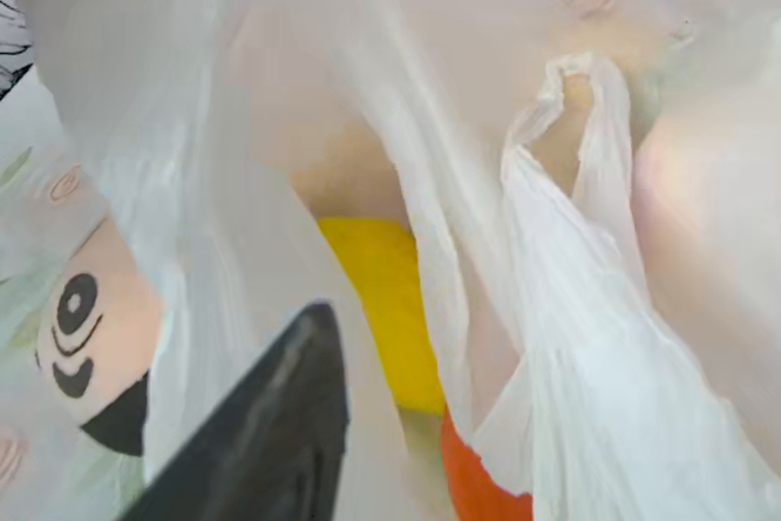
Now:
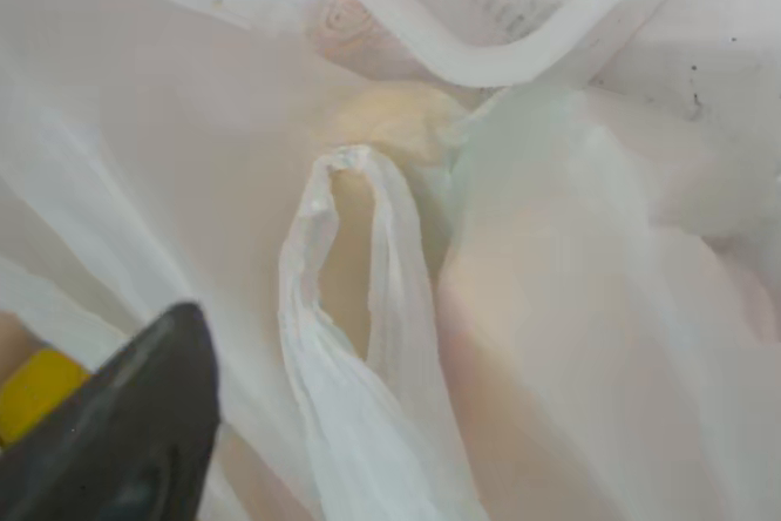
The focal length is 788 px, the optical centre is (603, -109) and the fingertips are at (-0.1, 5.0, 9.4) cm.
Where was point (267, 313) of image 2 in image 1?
[493, 148]
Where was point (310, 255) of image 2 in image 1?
[524, 117]
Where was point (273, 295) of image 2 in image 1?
[501, 136]
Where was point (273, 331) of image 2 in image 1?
[488, 167]
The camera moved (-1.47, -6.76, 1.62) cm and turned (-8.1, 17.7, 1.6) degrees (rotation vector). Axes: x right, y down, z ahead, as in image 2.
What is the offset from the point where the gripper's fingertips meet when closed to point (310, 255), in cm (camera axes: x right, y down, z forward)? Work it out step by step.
In image 1: (524, 117)
Lens distortion: small
Corrected for the turn = (524, 117) rotated by (8.1, -17.7, -1.6) degrees = (274, 19)
Disparity in y = 19 - 255 = -236 px
Pixels from centre = 19 - (-109) = 128 px
Depth = (focal length × move down - pixels from centre × move ahead) / disparity = (788 × (-6.76) - 128 × 1.62) / (-236) = (-5326.88 - 207.36) / (-236) = -5534.24 / (-236) = 23.5 cm
Right of the camera ≈ -8.7 cm
Down from the camera ≈ 10.1 cm
From the fingertips = (right, down, depth) - fingertips = (-8.7, 10.1, 23.5) - (-0.1, 5.0, 9.4) = (-8.6, 5.1, 14.1) cm
Between the fingers? no
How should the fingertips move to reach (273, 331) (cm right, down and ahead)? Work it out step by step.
In image 1: (488, 167)
Lens distortion: small
Corrected for the turn = (488, 167) rotated by (8.1, -17.7, -1.6) degrees = (236, 73)
Disparity in y = 73 - 331 = -258 px
Pixels from centre = 73 - (-109) = 182 px
Depth = (focal length × move down - pixels from centre × move ahead) / disparity = (788 × (-6.76) - 182 × 1.62) / (-258) = (-5326.88 - 294.84) / (-258) = -5621.72 / (-258) = 21.8 cm
Right of the camera ≈ -9.1 cm
Down from the camera ≈ 11.3 cm
From the fingertips = (right, down, depth) - fingertips = (-9.1, 11.3, 21.8) - (-0.1, 5.0, 9.4) = (-9.0, 6.3, 12.4) cm
Between the fingers? no
